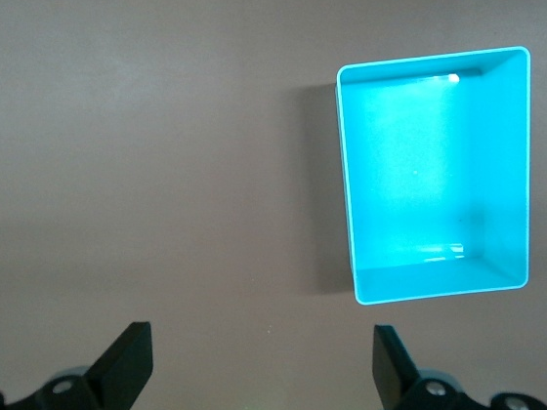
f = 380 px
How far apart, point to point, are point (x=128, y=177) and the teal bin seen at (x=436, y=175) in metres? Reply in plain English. The distance of point (x=128, y=177) from the teal bin seen at (x=436, y=175) is about 0.488 meters.
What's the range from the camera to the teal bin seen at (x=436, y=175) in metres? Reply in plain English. The teal bin seen at (x=436, y=175) sits 0.585 meters from the camera.
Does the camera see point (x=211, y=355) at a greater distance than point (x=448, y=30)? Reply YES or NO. YES.
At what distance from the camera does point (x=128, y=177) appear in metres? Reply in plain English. The estimated depth of point (x=128, y=177) from the camera is 0.608 meters.
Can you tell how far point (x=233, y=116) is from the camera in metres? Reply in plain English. Relative to the camera, point (x=233, y=116) sits at a depth of 0.581 meters.
